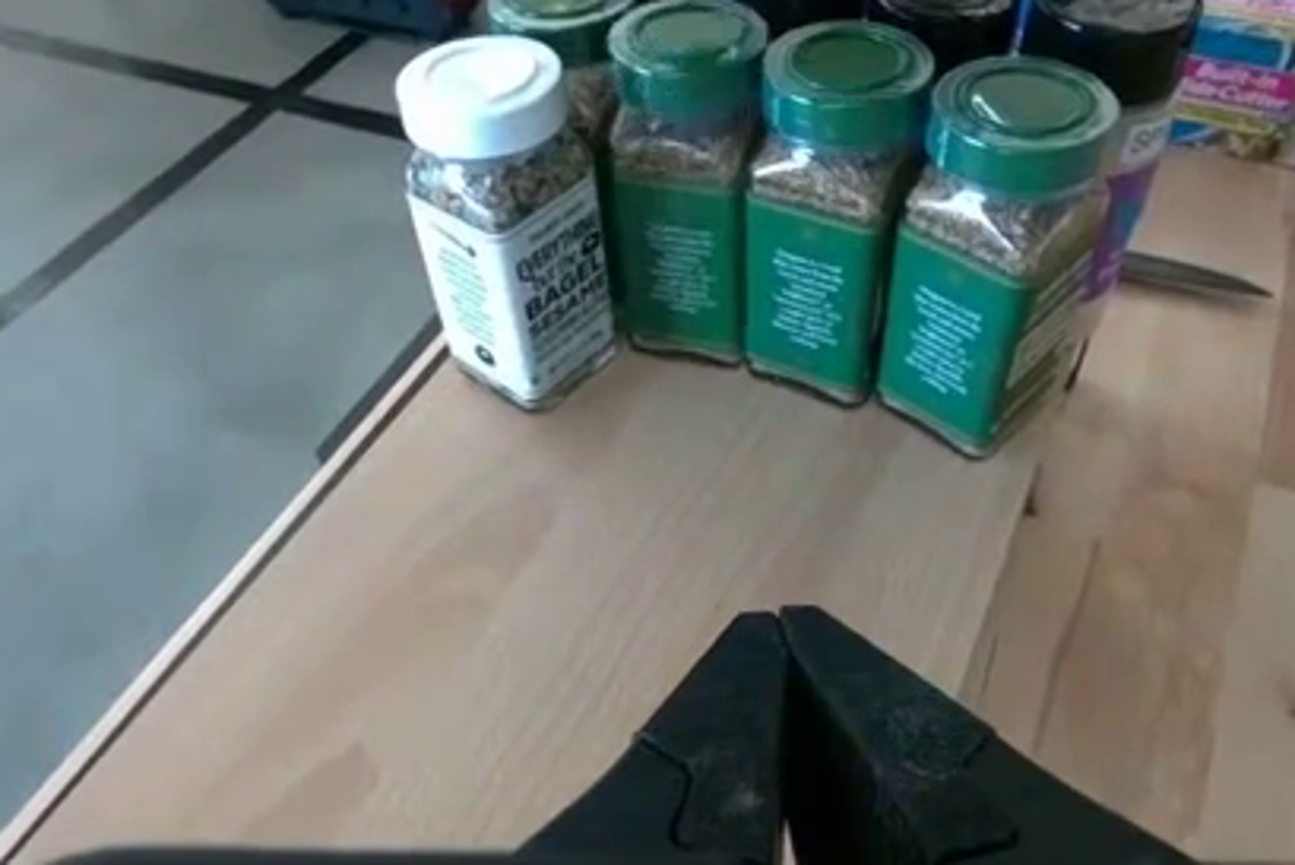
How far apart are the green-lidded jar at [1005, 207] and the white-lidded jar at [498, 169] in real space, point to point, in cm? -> approx. 13.1 cm
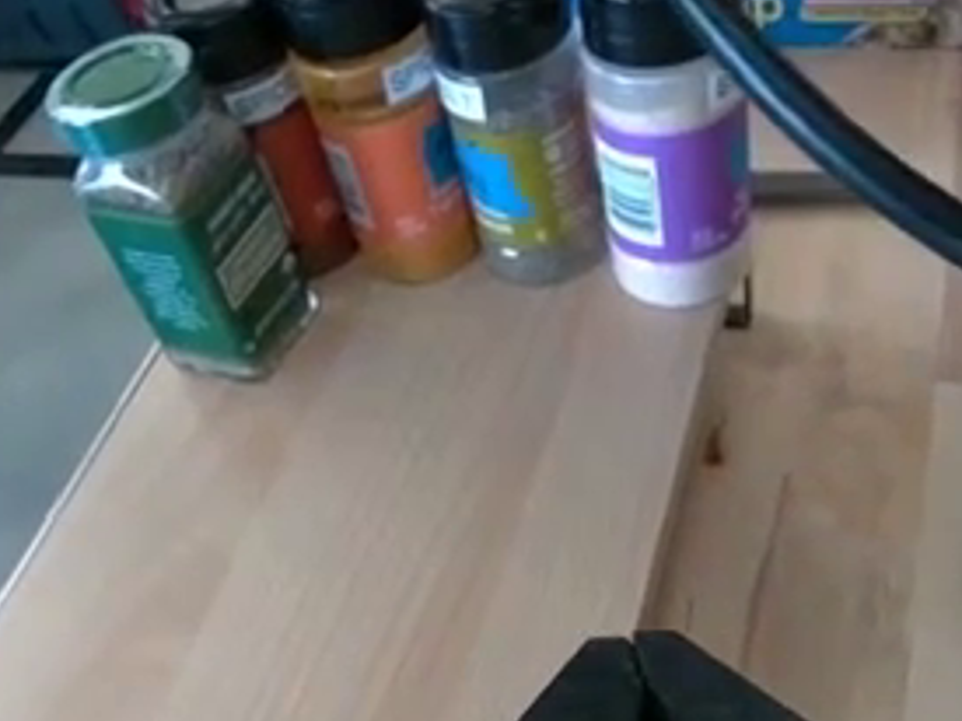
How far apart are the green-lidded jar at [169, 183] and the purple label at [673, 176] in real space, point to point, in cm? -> approx. 14.7 cm
